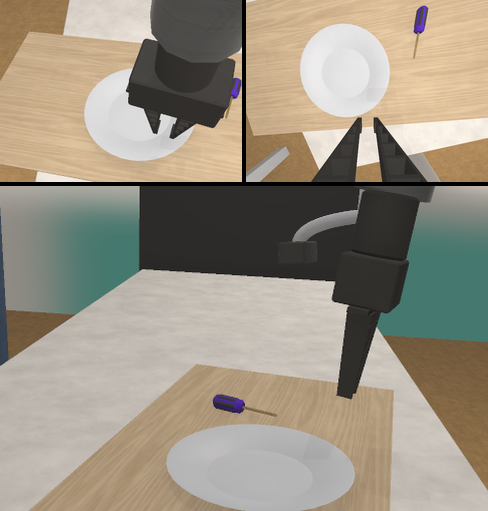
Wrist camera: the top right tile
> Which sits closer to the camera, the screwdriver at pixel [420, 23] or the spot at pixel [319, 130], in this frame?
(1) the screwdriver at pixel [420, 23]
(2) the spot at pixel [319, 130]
(1) the screwdriver at pixel [420, 23]
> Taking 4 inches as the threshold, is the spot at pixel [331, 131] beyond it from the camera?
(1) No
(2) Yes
(2) Yes
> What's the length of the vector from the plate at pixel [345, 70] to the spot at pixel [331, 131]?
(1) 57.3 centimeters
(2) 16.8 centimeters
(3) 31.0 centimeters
(2) 16.8 centimeters
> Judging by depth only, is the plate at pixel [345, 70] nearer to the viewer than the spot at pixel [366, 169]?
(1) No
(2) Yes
(2) Yes
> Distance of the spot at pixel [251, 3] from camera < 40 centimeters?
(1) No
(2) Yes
(2) Yes
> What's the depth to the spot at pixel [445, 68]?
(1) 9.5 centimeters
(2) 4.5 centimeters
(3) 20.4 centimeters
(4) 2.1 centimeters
(3) 20.4 centimeters
